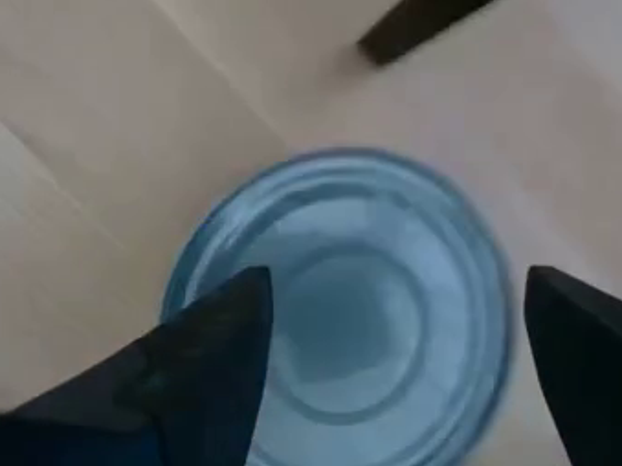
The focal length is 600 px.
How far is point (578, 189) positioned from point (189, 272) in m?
0.13

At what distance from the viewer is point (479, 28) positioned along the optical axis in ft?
0.59

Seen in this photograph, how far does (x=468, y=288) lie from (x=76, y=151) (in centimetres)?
11.0

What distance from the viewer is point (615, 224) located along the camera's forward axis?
195 mm

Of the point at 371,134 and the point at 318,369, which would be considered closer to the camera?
the point at 318,369

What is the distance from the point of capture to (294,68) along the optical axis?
0.547ft

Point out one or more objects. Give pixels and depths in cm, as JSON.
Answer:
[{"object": "silver-topped tin", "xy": [338, 325], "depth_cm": 15.4}]

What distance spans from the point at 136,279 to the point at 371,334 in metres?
0.06

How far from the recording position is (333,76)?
170mm

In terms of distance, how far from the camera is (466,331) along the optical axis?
163 mm

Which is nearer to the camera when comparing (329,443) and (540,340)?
(540,340)

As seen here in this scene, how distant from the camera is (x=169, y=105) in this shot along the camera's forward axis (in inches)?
6.27

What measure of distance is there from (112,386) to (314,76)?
0.12 m

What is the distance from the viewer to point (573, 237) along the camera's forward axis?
7.52 inches

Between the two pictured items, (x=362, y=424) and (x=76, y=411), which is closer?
(x=76, y=411)

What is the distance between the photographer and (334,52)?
0.556 feet

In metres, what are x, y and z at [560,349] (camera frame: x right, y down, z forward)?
(0.040, 0.019, 0.095)

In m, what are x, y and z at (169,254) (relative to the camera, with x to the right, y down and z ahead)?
(-0.037, 0.005, 0.161)
